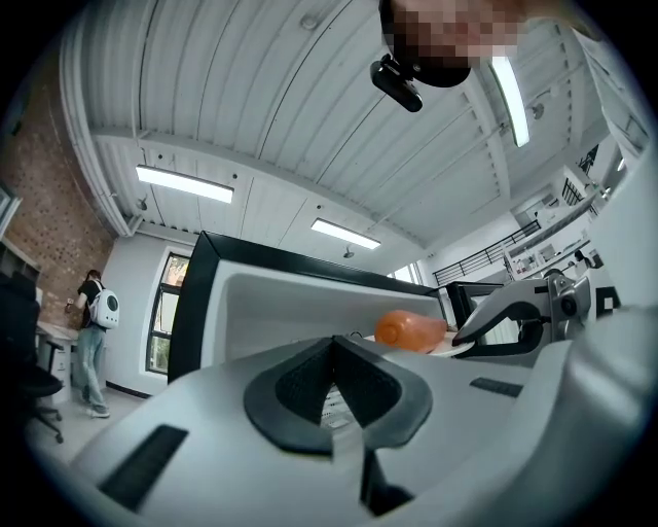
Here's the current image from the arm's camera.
depth to point <359, 204> - 2.2m
point <189, 311> or point <321, 139> nearer camera - point <189, 311>
depth at point <196, 191> - 1.3m
point <218, 179> → point <273, 231> length - 1.2m
closest to lens, point <226, 227> or point <218, 179> - point <218, 179>
point-to-point distance point <321, 139>–point <196, 191> - 1.4m
point <273, 231> depth - 2.6m
Euclidean distance point <189, 311> to point <359, 204> - 2.3m
